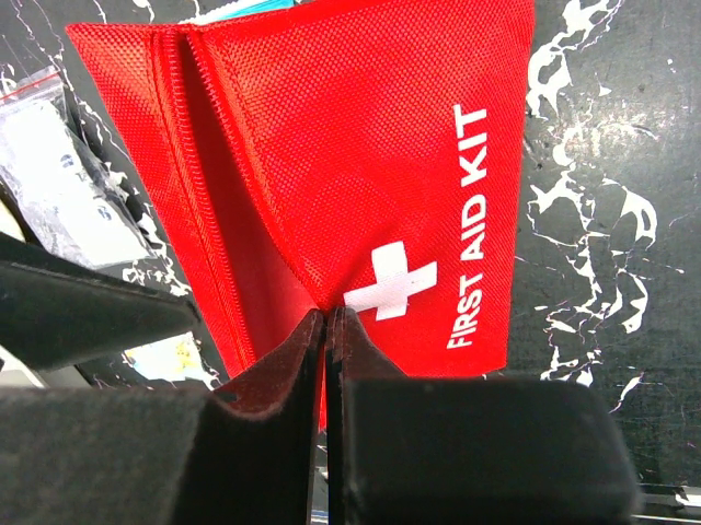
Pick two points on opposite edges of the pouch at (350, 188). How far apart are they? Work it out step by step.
Real size ≈ 12.5 cm
Opposite edges: (147, 188), (519, 188)
Apparent size = 519 - 147 = 372 px
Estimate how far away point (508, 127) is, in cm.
14.1
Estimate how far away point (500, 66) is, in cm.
12.8
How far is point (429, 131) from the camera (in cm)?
13.0
